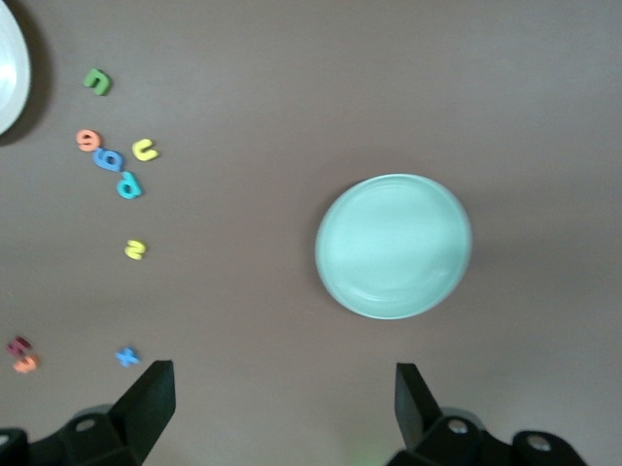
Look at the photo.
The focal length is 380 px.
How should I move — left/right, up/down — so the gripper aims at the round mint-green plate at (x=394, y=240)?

Needs 122 mm to the right and 12 mm up to point at the round mint-green plate at (x=394, y=240).

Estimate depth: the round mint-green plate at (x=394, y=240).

506 mm or so.

